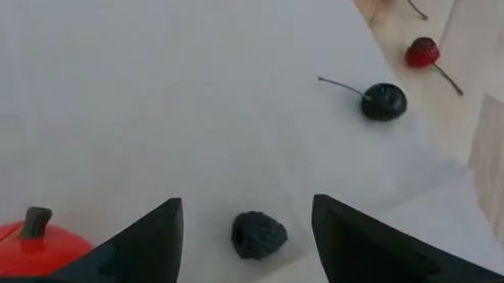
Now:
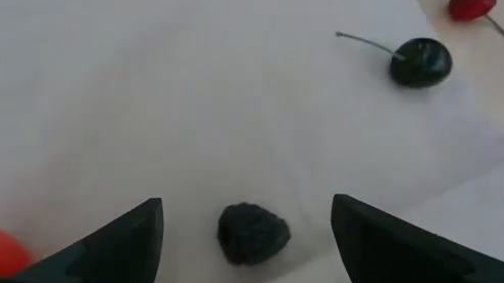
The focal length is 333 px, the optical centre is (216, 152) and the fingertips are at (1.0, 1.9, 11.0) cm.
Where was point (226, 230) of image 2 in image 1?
[239, 232]
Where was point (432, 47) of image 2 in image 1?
[392, 91]
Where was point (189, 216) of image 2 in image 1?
[209, 222]
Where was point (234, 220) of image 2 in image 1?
[245, 225]
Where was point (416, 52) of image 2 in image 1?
[380, 95]
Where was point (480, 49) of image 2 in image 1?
[430, 90]
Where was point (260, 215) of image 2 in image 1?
[265, 221]
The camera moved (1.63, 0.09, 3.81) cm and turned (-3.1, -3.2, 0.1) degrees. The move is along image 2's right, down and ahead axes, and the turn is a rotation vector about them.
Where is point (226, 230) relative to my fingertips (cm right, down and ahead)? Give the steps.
In image 1: (239, 232)
Lens distortion: small
With the camera's turn undone = (239, 232) rotated by (3.1, 3.2, -0.1) degrees = (258, 213)
Parallax in x = 258 - 226 = 32 px
Pixels from centre = 258 - 216 = 42 px
Depth = (focal length * move right - pixels from centre * move ahead) / parallax = (333 * 1.63 - 42 * 3.81) / 32 = (542.79 - 160.02) / 32 = 382.77 / 32 = 12.0 cm
Right of the camera = (x - centre x) * depth / focal length = (226 - 216) * 12.0 / 333 = 0.4 cm
Down from the camera = (y - centre y) * depth / focal length = (230 - 152) * 12.0 / 333 = 2.8 cm
From the fingertips = (right, down, depth) - fingertips = (0.4, 2.8, 12.0) - (1.0, 1.9, 11.0) = (-0.6, 0.9, 1.0) cm
Is that point where the fingertips would close? maybe
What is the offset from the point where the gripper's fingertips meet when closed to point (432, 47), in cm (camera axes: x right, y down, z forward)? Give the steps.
In image 1: (392, 91)
Lens distortion: small
With the camera's turn undone = (392, 91) rotated by (3.1, 3.2, -0.1) degrees = (419, 70)
Parallax in y = 70 - 47 = 23 px
Pixels from centre = 70 - 152 = -82 px
Depth = (focal length * move down - pixels from centre * move ahead) / parallax = (333 * 0.09 - (-82) * 3.81) / 23 = (29.97 - (-312.42)) / 23 = 342.39 / 23 = 14.9 cm
Right of the camera: about 9.8 cm
Down from the camera: about -4.8 cm
From the fingertips = (right, down, depth) - fingertips = (9.8, -4.8, 14.9) - (1.0, 1.9, 11.0) = (8.8, -6.7, 3.9) cm
Is that point where the fingertips would close? no
